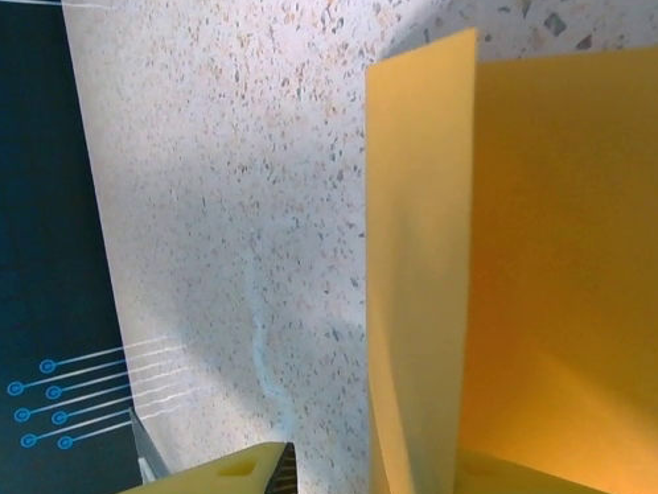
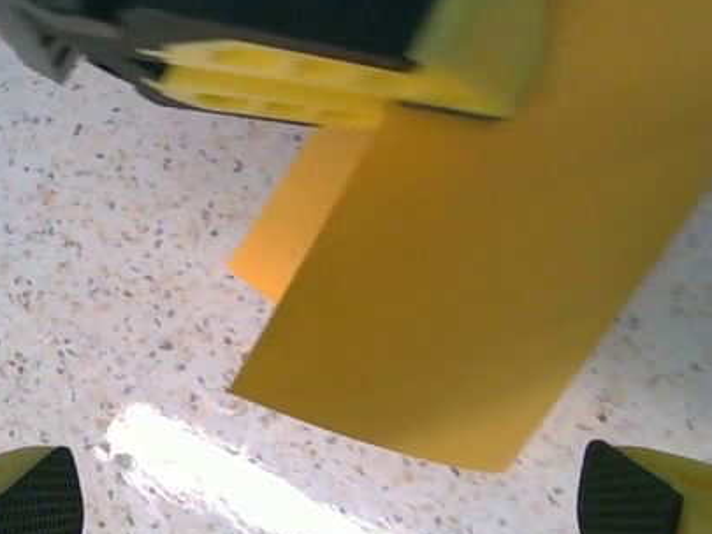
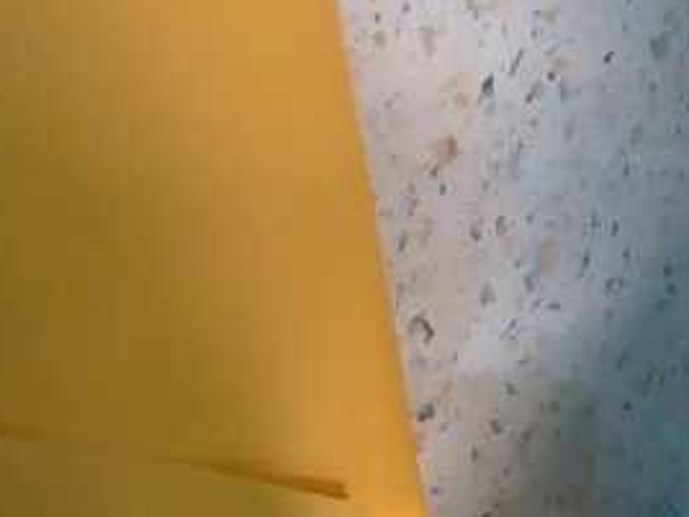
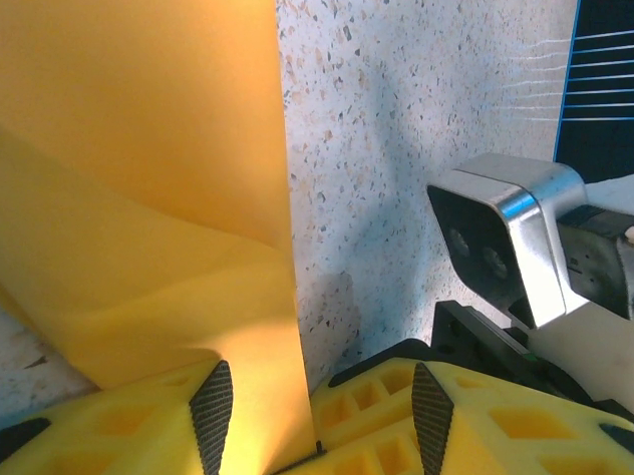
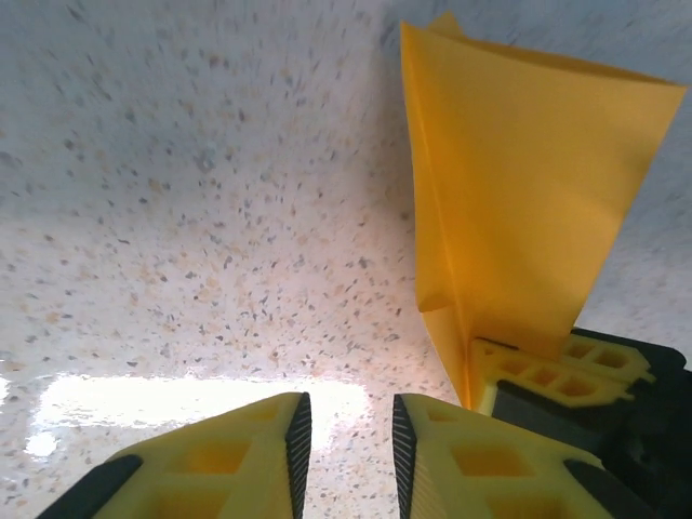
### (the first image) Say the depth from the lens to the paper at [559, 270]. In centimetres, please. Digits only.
10

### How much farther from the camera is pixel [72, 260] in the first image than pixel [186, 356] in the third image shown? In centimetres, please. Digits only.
58

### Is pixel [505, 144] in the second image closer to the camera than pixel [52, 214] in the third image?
no

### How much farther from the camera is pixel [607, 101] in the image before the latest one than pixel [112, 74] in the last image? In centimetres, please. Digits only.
42

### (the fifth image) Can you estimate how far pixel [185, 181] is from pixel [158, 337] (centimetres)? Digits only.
6

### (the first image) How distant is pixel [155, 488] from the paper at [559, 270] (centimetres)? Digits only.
8

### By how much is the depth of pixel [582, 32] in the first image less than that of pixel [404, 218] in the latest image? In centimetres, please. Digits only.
9

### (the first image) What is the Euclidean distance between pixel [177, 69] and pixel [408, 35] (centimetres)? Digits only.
19

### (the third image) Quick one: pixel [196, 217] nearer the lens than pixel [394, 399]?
yes

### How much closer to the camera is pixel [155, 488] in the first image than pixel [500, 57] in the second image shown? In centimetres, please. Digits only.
4

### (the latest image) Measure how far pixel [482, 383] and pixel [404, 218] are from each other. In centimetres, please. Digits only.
7

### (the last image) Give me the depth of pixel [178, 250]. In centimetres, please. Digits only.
15

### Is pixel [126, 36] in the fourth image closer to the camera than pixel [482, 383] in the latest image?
yes

